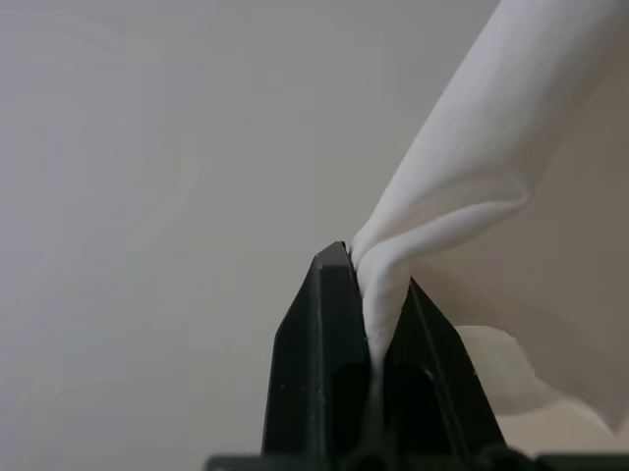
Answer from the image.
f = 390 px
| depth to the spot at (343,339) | 6 cm. |
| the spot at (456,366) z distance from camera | 6 cm. |
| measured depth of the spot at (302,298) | 7 cm. |
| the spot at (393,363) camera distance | 6 cm. |
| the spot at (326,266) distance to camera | 7 cm. |
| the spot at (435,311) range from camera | 7 cm. |
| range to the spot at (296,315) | 7 cm. |
